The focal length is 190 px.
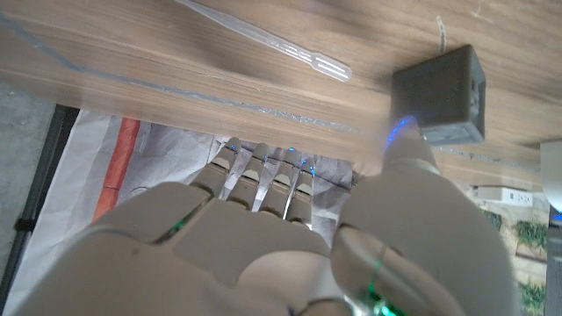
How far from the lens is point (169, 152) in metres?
0.522

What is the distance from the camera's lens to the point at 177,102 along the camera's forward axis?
34.6cm

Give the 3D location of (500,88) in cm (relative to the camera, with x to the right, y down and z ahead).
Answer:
(17.6, -5.8, 16.0)

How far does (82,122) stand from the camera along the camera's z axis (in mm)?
479

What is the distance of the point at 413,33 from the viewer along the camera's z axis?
5.03 inches

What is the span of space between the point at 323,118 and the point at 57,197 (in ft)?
2.051

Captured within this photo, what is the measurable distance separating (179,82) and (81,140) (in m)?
0.412

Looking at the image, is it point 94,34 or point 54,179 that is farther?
point 54,179

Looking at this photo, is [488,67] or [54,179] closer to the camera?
[488,67]

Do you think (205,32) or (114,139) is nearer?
(205,32)

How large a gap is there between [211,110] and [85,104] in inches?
14.27

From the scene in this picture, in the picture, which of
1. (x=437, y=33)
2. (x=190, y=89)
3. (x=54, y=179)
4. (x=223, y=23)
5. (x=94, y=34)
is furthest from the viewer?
(x=54, y=179)

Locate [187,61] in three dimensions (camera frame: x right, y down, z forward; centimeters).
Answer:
(-10.7, -10.5, 21.5)

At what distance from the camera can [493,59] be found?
134mm

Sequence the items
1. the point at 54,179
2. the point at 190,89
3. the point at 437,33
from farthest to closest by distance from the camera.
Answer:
the point at 54,179
the point at 190,89
the point at 437,33

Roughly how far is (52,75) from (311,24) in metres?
0.457

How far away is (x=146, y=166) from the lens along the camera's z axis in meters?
0.508

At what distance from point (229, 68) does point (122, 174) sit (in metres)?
0.466

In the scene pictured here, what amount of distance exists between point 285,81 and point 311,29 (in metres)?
0.074

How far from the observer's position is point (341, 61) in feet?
0.548

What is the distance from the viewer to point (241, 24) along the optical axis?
0.149m

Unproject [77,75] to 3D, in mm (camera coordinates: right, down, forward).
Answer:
(-326, -130, 308)

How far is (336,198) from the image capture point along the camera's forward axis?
59.9cm
